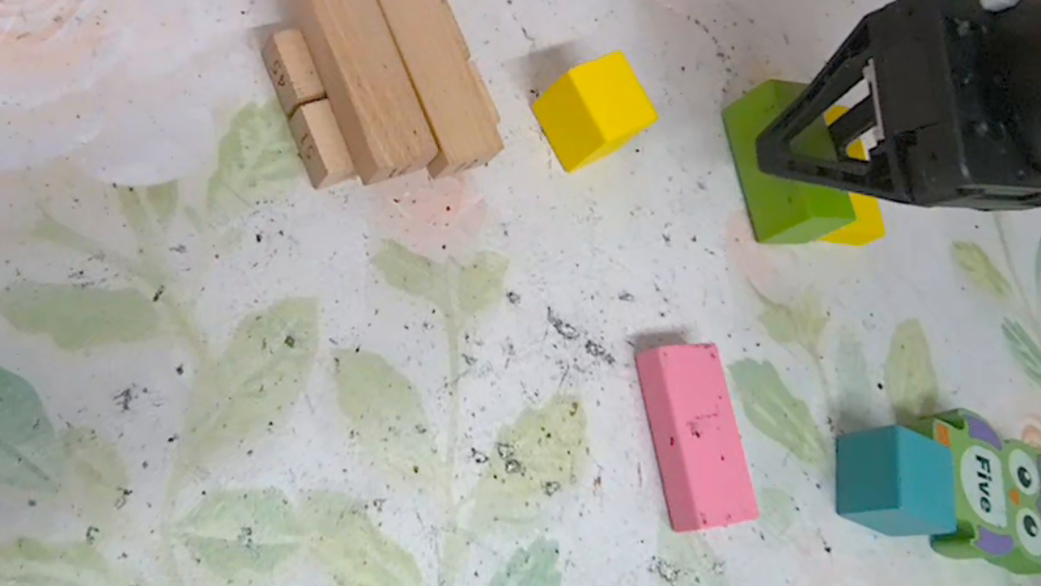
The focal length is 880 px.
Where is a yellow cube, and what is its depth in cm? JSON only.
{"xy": [593, 113], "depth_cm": 33.3}
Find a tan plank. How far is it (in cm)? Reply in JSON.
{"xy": [348, 37], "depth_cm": 30.0}
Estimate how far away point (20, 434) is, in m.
0.24
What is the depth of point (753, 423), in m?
0.35
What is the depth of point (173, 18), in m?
0.31
